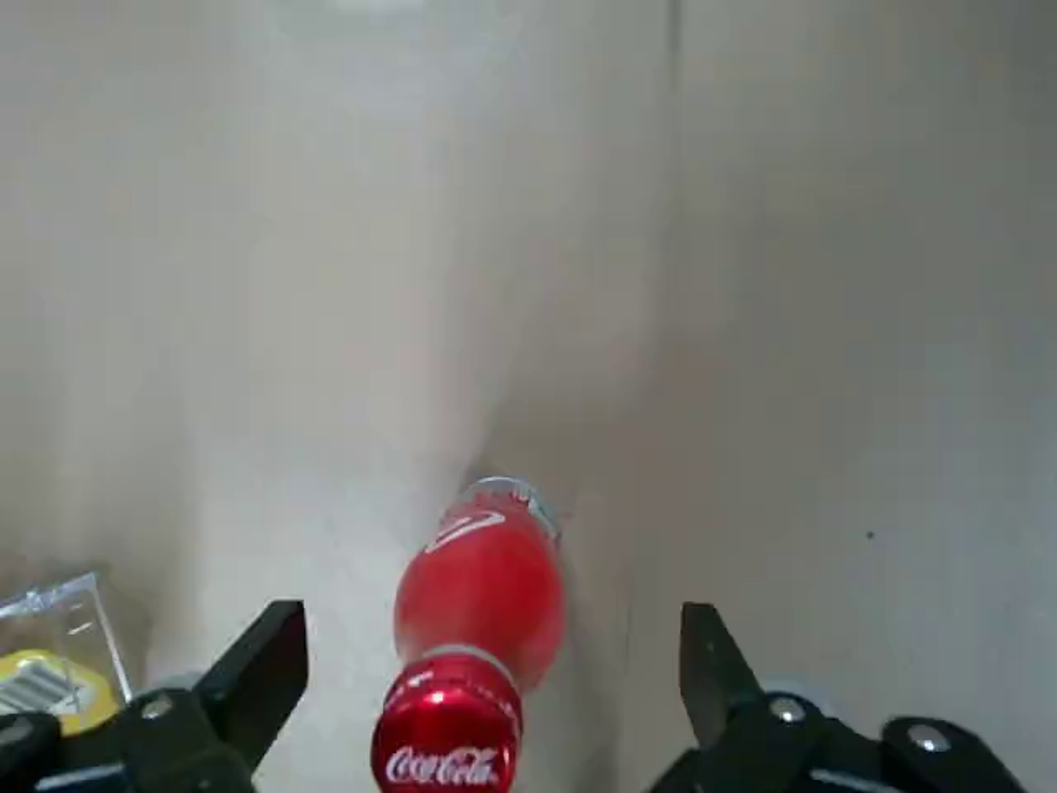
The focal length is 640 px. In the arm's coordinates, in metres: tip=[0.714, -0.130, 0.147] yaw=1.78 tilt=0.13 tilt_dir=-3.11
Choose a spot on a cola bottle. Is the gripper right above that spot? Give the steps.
Cola bottle: pixel (479, 610)
Where the gripper would land: (497, 613)
Error right in the image ~ -0.005 m
Error up in the image ~ 0.001 m
Image right, in the arm's axes = (cos(yaw), sin(yaw)) = (cos(1.78), sin(1.78)) = (-0.208, 0.978)
Image up, in the arm's axes = (-sin(yaw), cos(yaw)) = (-0.978, -0.208)
Move = error right * image right + error up * image up = -0.005 * (-0.208, 0.978) + 0.001 * (-0.978, -0.208) = (0.000, -0.005) m
Target = tip + move = (0.714, -0.130) + (0.000, -0.005) = (0.714, -0.135) m
Distance to move = sqrt(0.000**2 + (-0.005)**2) = 0.005 m
Lined up (within 0.02 m)? 0.005 < 0.02, so yes
